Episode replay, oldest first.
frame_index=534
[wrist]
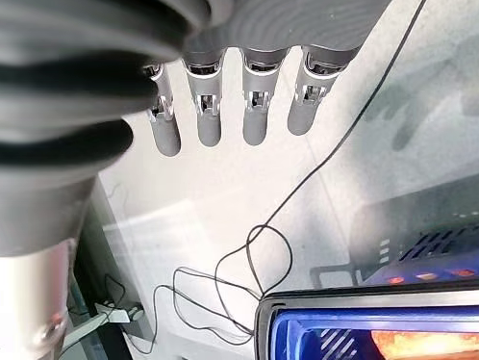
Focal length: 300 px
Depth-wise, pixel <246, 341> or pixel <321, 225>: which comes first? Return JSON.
{"result": "pixel <321, 225>"}
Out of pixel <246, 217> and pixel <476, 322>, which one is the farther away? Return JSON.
{"result": "pixel <246, 217>"}
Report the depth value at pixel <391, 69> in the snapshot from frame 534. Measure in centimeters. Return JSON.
{"result_cm": 52.4}
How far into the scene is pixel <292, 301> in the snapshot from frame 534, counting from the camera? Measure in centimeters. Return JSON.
{"result_cm": 28.5}
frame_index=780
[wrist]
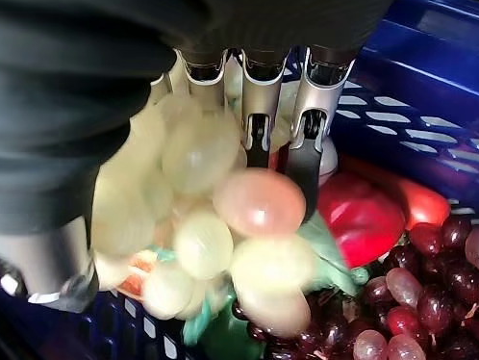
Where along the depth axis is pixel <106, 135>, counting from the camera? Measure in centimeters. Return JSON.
{"result_cm": 6.9}
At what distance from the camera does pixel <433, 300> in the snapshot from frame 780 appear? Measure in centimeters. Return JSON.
{"result_cm": 21.1}
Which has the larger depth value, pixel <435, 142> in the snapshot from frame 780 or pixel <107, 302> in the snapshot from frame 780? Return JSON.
{"result": "pixel <107, 302> in the snapshot from frame 780"}
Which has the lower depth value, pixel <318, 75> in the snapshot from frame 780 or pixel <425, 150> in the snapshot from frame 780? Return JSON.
{"result": "pixel <318, 75> in the snapshot from frame 780"}
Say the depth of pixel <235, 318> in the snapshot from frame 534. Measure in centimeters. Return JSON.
{"result_cm": 83.1}
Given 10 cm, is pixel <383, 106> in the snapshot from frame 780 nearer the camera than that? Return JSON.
{"result": false}
